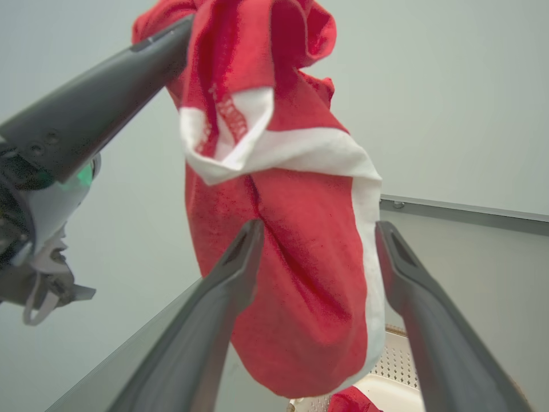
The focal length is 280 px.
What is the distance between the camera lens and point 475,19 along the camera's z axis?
1.768 ft

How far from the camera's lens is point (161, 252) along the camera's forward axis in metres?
0.781

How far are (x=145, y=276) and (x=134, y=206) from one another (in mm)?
187

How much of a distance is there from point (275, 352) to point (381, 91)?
776 mm

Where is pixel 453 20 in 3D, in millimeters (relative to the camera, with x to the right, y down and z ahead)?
(381, -401, 567)

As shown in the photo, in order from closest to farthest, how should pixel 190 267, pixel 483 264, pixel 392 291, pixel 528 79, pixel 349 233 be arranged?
pixel 392 291, pixel 349 233, pixel 528 79, pixel 483 264, pixel 190 267

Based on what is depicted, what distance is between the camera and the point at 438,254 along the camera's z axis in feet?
2.440

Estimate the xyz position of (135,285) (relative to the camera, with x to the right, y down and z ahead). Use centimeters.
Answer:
(-35.5, 20.5, 74.7)

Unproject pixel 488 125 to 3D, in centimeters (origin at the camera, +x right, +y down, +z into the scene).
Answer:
(51.1, -19.6, 61.5)

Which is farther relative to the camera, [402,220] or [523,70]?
[402,220]

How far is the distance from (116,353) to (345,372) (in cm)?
78.8

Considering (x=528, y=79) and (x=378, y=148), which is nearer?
(x=528, y=79)

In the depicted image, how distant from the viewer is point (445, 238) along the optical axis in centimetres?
78.6

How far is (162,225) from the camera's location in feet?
2.533

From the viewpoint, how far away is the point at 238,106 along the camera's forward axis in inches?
3.54

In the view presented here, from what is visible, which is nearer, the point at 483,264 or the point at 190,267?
the point at 483,264

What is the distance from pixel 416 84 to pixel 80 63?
2.457 ft

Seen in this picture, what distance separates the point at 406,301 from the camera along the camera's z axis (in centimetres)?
7.4

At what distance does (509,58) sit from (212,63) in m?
0.718

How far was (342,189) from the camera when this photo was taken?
0.134 metres

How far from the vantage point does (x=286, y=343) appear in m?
0.148

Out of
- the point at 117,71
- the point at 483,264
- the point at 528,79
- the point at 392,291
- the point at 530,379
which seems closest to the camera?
the point at 392,291
